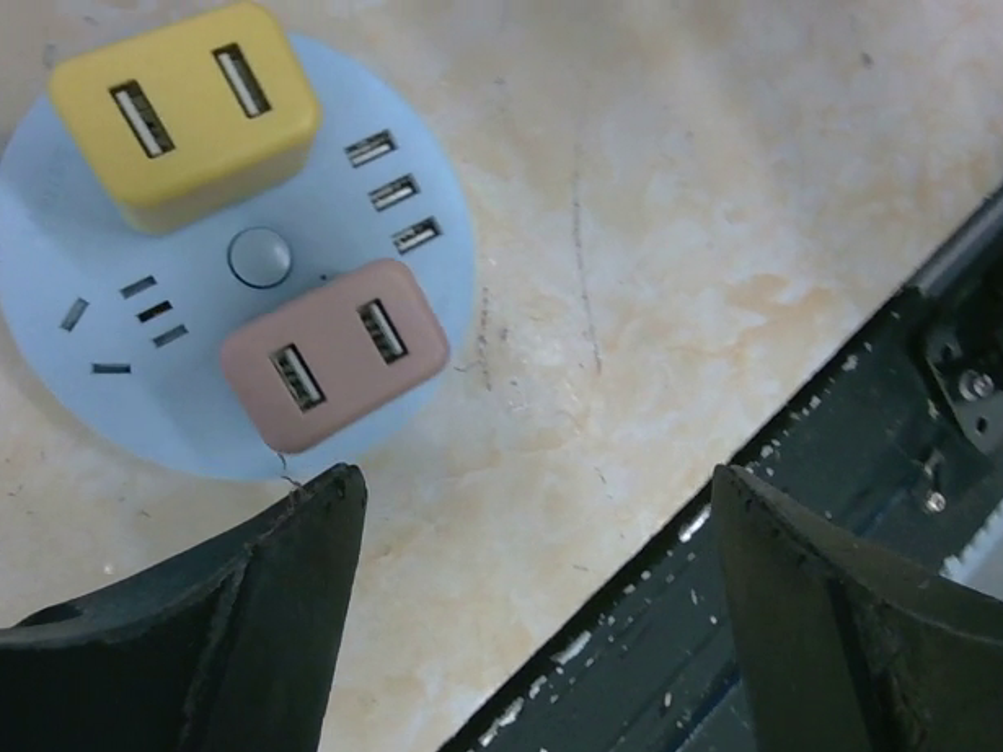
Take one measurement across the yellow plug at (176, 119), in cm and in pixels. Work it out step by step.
Actual size ≈ 4.0 cm
Opposite edges: (85, 159), (301, 67)
Apparent size = √((301 − 85)² + (159 − 67)²) = 235 px
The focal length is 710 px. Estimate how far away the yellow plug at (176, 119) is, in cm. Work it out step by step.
Distance = focal length × actual size / apparent size = 710 × 4.0 / 235 = 12.1 cm
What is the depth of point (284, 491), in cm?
20.3
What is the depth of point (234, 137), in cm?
12.3
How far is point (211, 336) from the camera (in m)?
0.165
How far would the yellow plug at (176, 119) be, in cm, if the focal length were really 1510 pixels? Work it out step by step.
Distance = focal length × actual size / apparent size = 1510 × 4.0 / 235 = 25.7 cm
